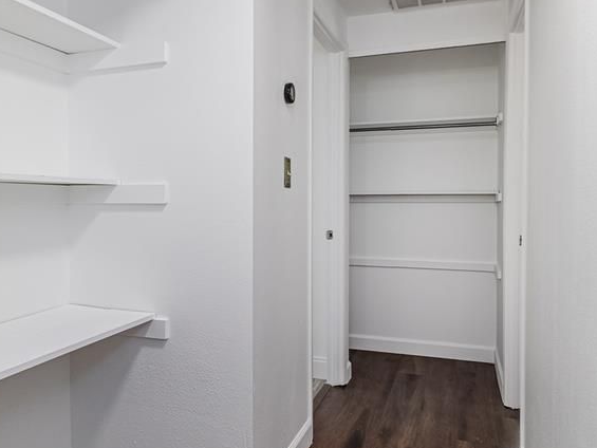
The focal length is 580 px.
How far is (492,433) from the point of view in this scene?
312 cm

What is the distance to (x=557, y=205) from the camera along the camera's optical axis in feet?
6.11

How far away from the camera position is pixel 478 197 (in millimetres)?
4445

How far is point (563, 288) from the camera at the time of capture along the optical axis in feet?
5.73

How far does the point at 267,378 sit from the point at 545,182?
1.21 metres

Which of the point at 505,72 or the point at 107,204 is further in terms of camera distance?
the point at 505,72

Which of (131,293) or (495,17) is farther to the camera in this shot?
(495,17)

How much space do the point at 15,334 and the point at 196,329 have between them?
2.06ft

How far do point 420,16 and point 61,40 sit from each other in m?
2.46

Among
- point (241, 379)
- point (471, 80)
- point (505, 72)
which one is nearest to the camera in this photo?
point (241, 379)

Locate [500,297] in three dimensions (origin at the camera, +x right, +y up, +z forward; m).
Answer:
(1.25, -0.46, 3.89)

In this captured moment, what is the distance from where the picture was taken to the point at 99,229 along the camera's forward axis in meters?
2.19

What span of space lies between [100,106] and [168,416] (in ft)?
3.97

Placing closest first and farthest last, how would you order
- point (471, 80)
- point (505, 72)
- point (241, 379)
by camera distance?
point (241, 379), point (505, 72), point (471, 80)

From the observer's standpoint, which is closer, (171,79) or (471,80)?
(171,79)

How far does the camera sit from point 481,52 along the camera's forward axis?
434cm

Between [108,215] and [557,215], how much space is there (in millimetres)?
1527

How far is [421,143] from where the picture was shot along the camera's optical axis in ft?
14.8

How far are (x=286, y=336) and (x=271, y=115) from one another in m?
0.94

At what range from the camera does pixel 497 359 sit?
404 centimetres

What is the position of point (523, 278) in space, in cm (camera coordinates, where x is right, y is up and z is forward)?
(96, -24, 269)

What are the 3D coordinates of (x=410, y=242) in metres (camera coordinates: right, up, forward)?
(0.83, -0.14, 4.57)

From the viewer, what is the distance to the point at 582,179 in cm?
151
